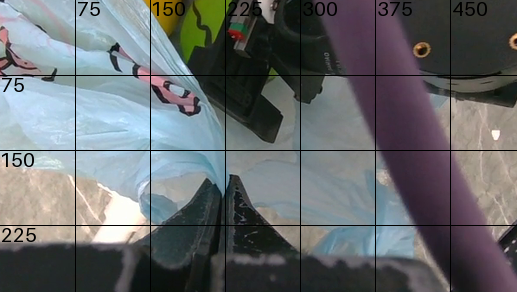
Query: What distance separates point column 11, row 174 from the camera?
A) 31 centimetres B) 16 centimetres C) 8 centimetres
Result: A
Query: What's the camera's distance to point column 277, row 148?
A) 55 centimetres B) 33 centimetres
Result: B
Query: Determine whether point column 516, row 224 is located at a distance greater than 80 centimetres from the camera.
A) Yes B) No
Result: B
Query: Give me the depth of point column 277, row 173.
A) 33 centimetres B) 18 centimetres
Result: A
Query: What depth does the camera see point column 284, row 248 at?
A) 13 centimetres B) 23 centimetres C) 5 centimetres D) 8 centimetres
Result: D
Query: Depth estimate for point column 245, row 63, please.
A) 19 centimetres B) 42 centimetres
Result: A
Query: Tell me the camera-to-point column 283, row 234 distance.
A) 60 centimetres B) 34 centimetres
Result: B
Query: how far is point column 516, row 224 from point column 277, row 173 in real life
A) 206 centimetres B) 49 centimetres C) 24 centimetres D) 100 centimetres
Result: C
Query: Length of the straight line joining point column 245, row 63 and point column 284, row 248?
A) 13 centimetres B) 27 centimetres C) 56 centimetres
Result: A
